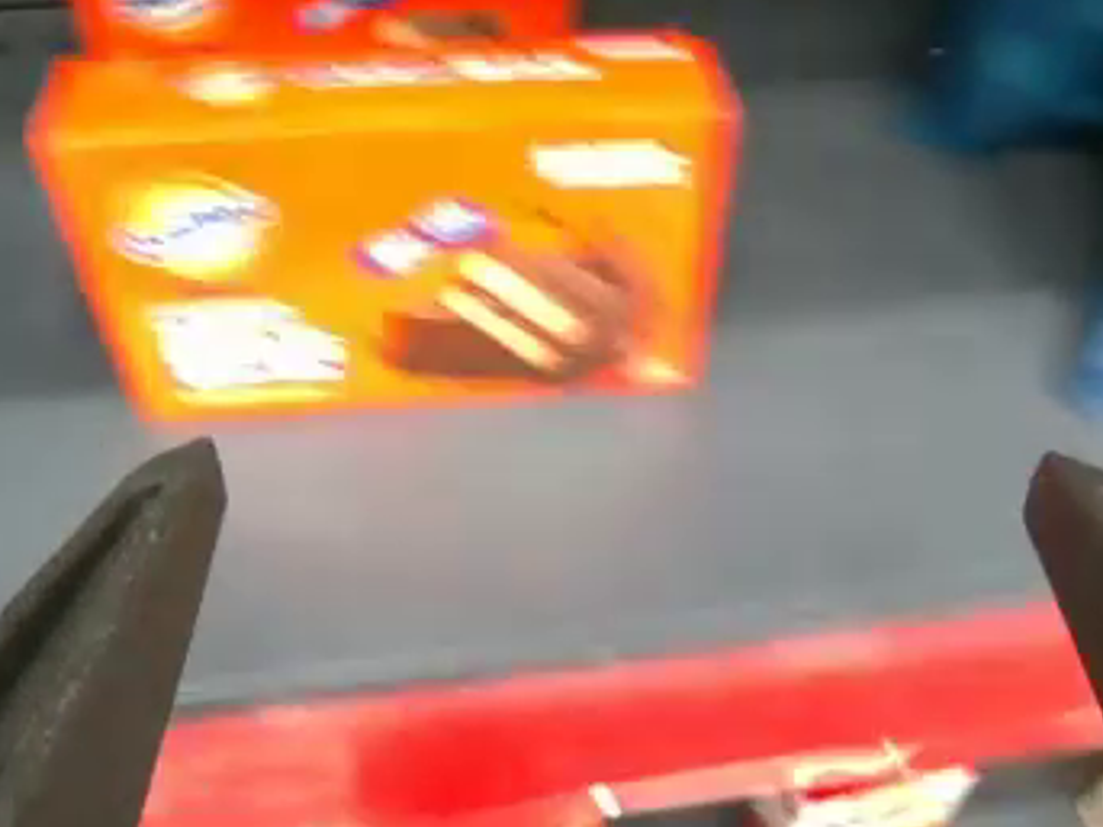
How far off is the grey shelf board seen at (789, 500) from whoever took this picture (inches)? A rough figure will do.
13 inches
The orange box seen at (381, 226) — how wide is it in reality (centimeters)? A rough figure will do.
10 centimeters
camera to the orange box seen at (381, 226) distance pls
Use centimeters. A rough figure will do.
29 centimeters
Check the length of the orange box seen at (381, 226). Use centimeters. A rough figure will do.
18 centimeters
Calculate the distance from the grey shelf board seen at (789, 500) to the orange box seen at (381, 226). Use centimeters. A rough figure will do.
14 centimeters
